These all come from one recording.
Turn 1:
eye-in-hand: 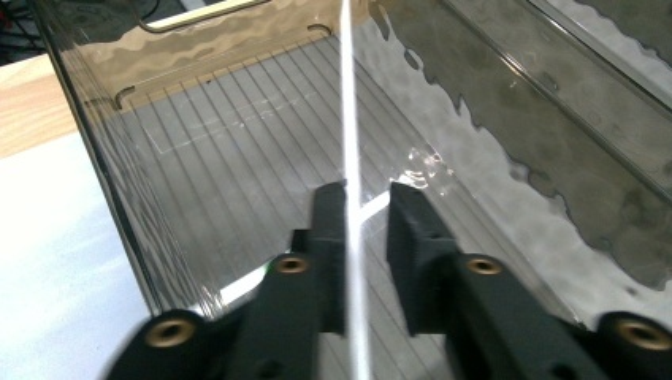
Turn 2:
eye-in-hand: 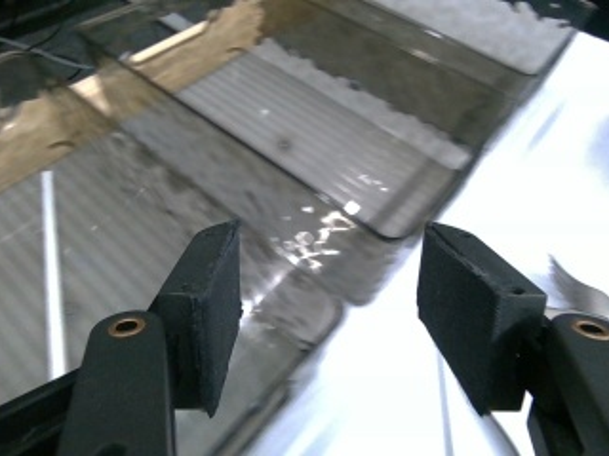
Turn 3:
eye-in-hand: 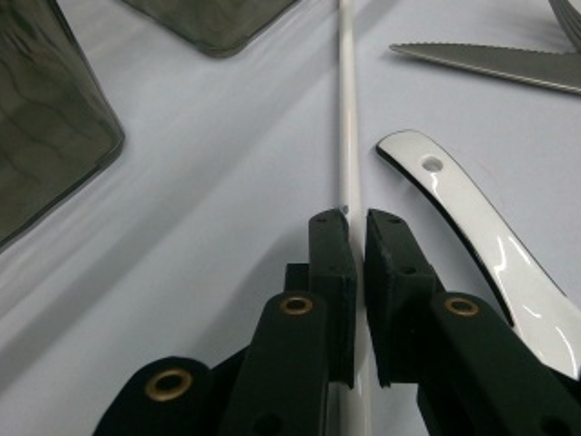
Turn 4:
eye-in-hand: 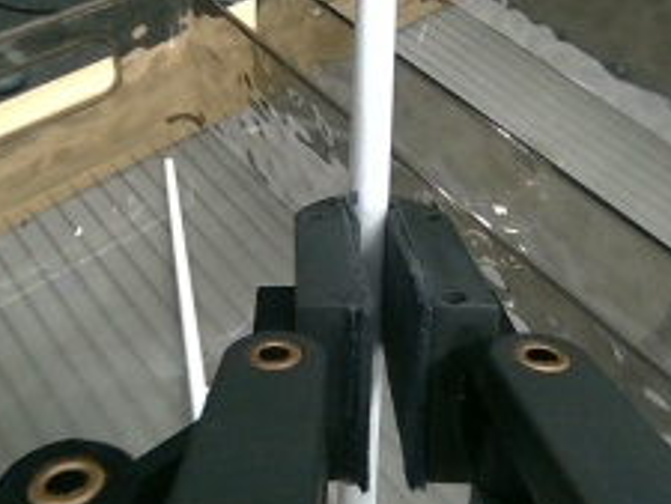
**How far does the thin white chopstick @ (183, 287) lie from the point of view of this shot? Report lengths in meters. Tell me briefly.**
I'd estimate 0.26 metres.

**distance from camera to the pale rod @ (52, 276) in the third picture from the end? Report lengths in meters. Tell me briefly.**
It's roughly 0.25 metres from the lens.

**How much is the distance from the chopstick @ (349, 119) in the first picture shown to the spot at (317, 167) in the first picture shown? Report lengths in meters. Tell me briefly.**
The distance is about 0.04 metres.

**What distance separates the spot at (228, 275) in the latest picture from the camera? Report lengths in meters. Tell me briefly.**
0.26 metres, roughly.

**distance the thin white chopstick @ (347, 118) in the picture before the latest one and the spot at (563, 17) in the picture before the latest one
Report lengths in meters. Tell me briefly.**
Around 0.10 metres, point to point.

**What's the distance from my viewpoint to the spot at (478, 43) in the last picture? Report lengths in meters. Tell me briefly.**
Around 0.38 metres.

